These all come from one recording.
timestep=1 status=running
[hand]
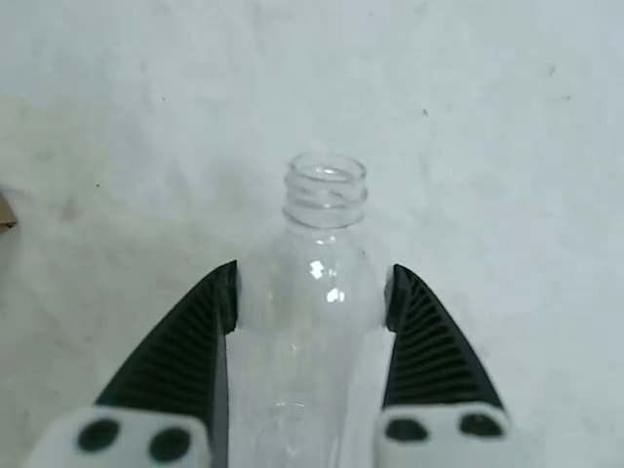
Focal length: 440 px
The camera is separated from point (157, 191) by 18.3cm.
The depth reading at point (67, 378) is 19.2cm.
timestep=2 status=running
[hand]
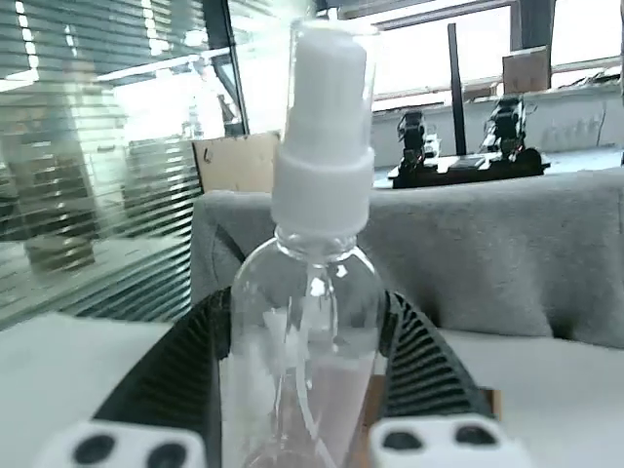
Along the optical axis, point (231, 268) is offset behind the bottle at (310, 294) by 41.2cm.
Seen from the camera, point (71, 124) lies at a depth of 89.1cm.
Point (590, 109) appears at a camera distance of 156.1cm.
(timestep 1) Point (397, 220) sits 17.5cm from the camera.
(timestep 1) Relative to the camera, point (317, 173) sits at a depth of 17.3cm.
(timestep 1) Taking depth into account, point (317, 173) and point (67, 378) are 14.0cm apart.
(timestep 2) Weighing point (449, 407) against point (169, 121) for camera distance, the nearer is point (449, 407).
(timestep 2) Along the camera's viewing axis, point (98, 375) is 57.2cm out.
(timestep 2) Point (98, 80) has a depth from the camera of 93.6cm.
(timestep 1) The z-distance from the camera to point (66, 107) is 18.5cm.
